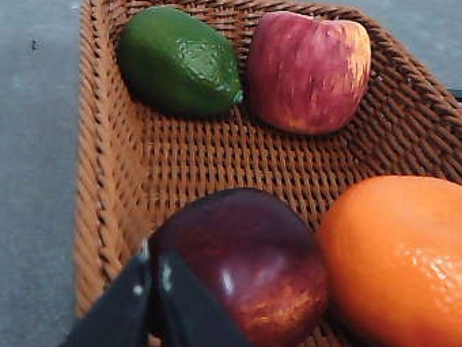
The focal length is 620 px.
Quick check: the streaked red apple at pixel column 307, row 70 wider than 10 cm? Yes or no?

No.

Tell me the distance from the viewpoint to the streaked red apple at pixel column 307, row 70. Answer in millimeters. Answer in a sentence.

The distance between the lens and the streaked red apple at pixel column 307, row 70 is 336 mm.

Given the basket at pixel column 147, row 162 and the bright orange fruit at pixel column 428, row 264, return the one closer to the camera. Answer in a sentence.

The nearer to the camera, of the basket at pixel column 147, row 162 and the bright orange fruit at pixel column 428, row 264, is the bright orange fruit.

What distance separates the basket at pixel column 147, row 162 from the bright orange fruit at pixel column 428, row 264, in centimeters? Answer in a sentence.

A string stretched from the basket at pixel column 147, row 162 to the bright orange fruit at pixel column 428, row 264 would measure 16.2 cm.

